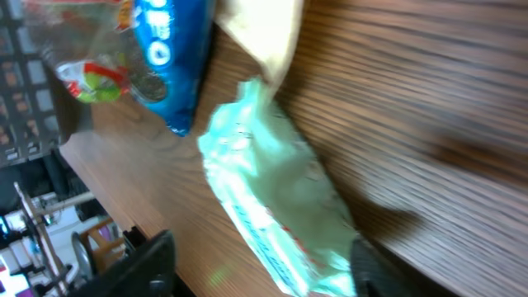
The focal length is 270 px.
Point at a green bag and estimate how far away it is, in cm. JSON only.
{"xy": [281, 201], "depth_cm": 12.3}
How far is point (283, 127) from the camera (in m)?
0.14
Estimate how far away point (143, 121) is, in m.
0.28
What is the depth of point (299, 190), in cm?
12.9
